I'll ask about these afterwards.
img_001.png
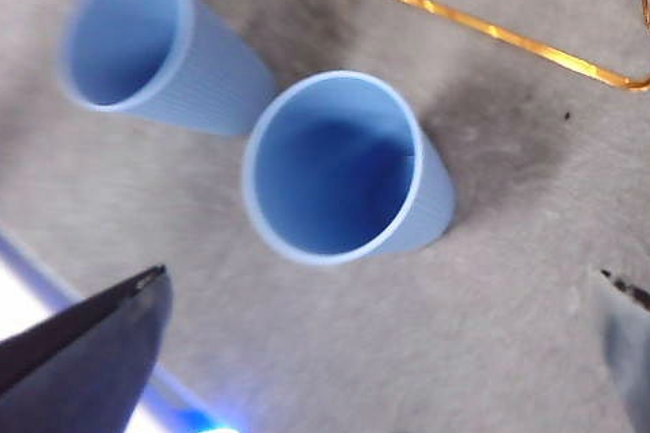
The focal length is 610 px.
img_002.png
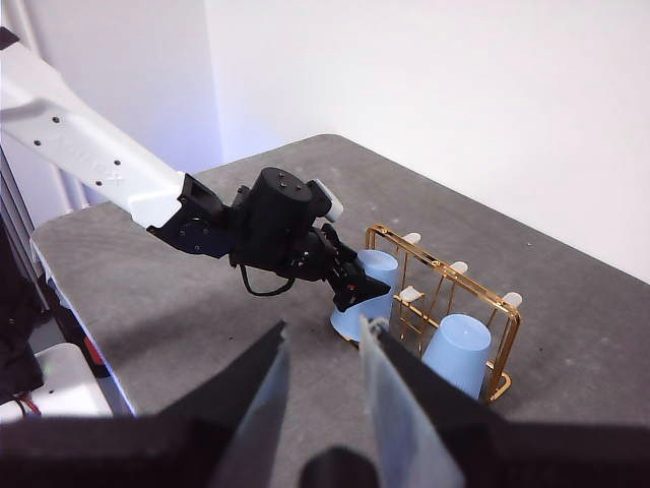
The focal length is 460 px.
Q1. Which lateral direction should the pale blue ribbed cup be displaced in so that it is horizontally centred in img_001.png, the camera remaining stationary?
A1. right

